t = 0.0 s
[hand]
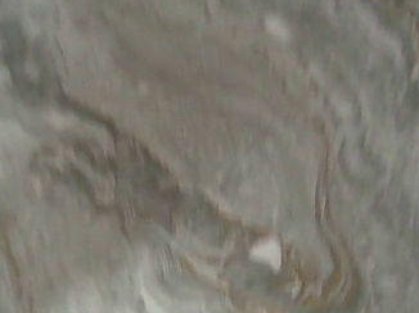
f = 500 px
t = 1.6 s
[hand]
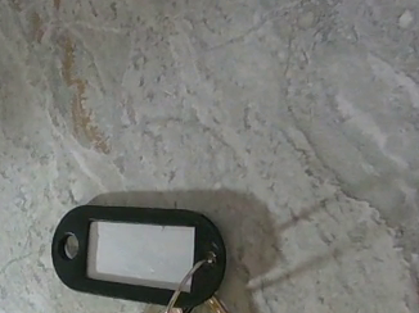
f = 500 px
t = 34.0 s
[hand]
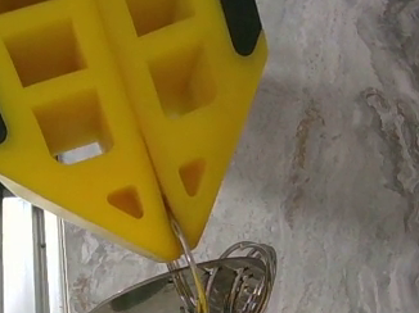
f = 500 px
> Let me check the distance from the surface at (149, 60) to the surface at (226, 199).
about 0.305 meters
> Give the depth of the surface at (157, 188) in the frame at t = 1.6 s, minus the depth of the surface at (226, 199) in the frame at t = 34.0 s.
-0.262 meters
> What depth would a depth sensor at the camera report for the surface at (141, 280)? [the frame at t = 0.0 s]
about 0.319 meters
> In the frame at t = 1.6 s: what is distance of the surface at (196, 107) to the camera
about 0.117 meters
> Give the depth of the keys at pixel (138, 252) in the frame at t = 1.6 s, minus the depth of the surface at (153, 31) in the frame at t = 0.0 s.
-0.323 meters
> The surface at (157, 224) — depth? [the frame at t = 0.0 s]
about 0.336 meters
